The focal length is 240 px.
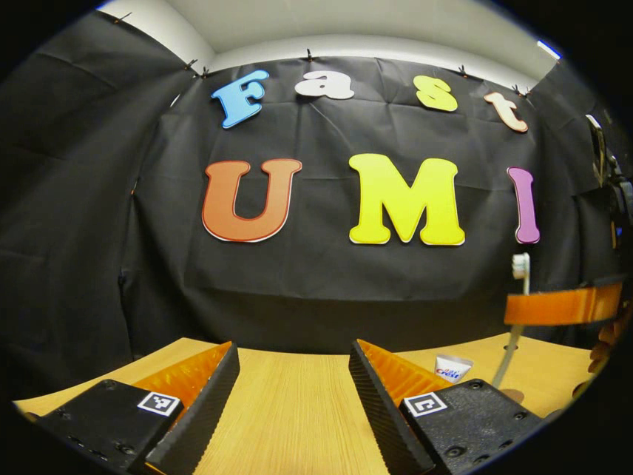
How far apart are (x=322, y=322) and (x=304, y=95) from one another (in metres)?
0.850

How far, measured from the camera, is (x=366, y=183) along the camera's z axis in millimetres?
640

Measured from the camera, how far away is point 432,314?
1.889 feet

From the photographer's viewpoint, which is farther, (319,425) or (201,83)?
(201,83)

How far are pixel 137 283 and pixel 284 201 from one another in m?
0.515

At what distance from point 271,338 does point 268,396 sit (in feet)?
0.942

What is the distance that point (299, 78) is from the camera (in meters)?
0.735

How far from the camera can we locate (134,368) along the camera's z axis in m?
0.270

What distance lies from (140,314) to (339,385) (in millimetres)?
592

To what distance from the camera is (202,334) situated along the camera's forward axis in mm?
577

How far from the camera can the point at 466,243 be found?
599 millimetres

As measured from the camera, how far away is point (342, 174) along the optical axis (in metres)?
0.657

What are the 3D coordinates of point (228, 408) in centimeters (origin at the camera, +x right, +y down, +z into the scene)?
(-12.2, 28.4, 24.1)

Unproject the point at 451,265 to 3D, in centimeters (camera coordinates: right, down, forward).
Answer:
(38.6, 8.7, 59.2)

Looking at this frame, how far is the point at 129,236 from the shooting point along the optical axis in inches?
21.18

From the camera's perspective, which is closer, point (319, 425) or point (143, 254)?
point (319, 425)

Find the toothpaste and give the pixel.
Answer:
(452, 367)
